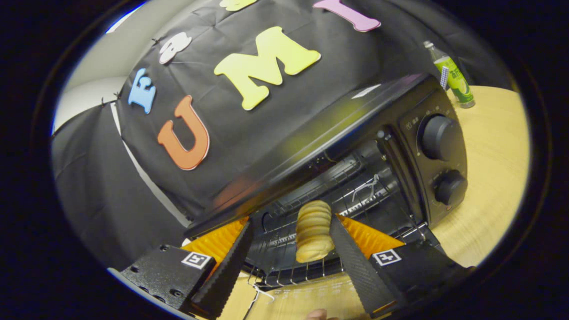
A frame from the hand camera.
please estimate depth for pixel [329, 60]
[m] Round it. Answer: approx. 0.44 m
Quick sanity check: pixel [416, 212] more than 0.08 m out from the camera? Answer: yes
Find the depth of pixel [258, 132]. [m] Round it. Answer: approx. 0.56 m
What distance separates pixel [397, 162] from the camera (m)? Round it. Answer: approx. 0.09 m
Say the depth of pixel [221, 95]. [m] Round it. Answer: approx. 0.57 m
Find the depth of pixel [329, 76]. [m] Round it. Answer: approx. 0.45 m
